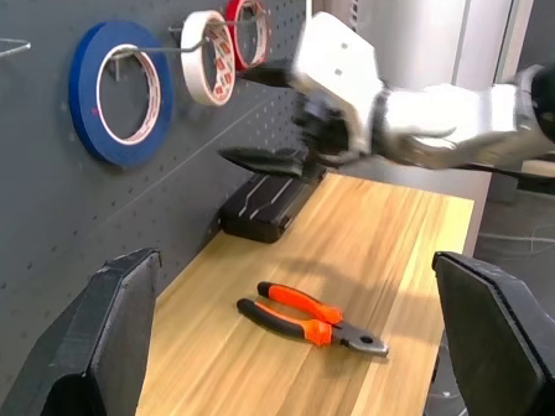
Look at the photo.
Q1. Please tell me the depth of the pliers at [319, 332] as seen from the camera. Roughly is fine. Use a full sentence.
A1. The pliers at [319, 332] lies at roughly 452 mm from the camera.

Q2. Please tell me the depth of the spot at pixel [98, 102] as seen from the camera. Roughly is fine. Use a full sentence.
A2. The spot at pixel [98, 102] lies at roughly 381 mm from the camera.

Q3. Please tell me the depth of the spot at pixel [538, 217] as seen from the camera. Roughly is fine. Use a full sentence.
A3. The spot at pixel [538, 217] lies at roughly 1700 mm from the camera.

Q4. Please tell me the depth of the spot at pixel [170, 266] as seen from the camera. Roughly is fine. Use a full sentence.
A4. The spot at pixel [170, 266] lies at roughly 530 mm from the camera.

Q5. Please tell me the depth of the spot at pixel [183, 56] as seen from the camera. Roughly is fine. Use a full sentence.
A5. The spot at pixel [183, 56] lies at roughly 444 mm from the camera.

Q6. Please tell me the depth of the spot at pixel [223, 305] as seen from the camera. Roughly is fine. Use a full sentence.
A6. The spot at pixel [223, 305] lies at roughly 509 mm from the camera.

